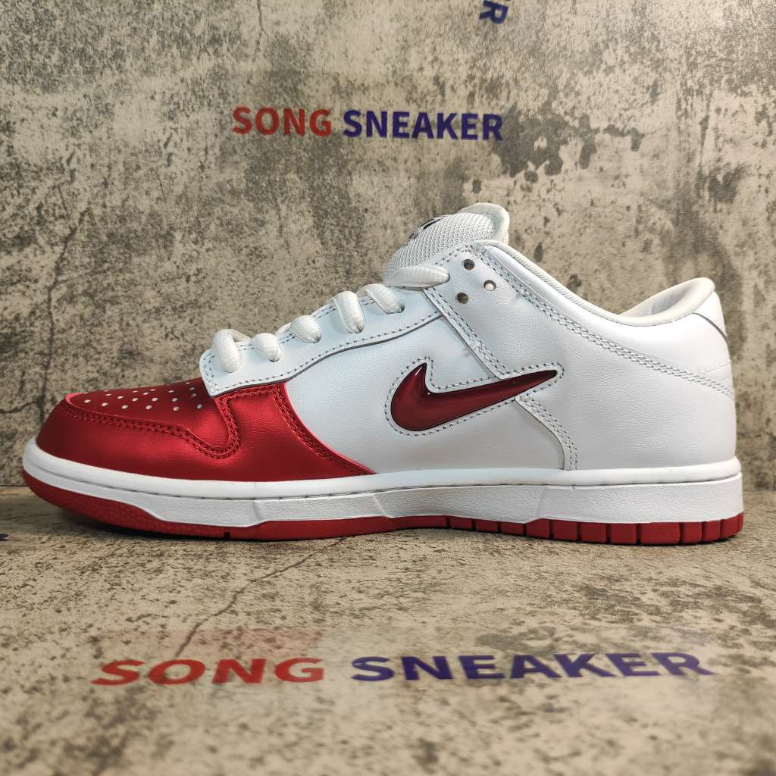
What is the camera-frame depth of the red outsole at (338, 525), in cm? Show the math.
Edge pixels: (37, 497), (734, 535)
Actual size parallel to the image plane ≈ 30.0 cm
Apparent size = √((734 - 37)² + (535 - 497)²) = 698 px
Focal length ≈ 750 px
Distance = focal length · actual size / apparent size = 750 · 30.0 / 698 = 32.2 cm
